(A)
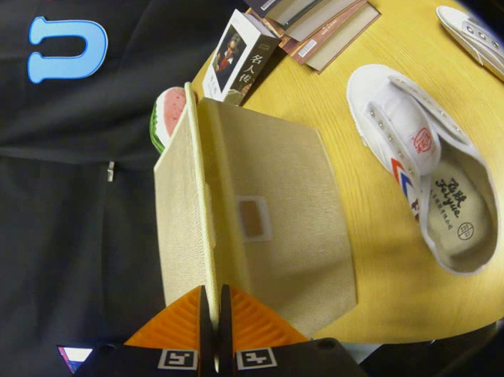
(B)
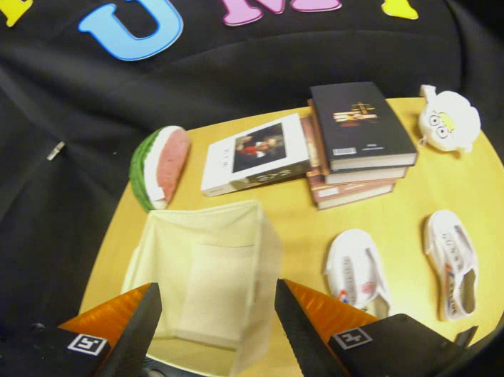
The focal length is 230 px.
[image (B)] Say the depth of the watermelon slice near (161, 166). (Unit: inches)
Roughly 21.9 inches
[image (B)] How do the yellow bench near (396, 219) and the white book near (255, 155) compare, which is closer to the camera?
The yellow bench
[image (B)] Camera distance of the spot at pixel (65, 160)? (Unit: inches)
Roughly 32.9 inches
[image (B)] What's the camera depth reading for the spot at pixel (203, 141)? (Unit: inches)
Roughly 29.5 inches
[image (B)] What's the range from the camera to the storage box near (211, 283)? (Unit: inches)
Roughly 16.8 inches
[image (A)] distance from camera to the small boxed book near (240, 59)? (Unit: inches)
Roughly 14.0 inches
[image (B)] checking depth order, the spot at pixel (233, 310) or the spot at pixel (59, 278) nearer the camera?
The spot at pixel (233, 310)
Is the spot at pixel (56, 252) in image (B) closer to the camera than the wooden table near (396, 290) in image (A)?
No
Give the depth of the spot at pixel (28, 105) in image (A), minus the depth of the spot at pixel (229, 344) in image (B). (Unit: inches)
9.0 inches
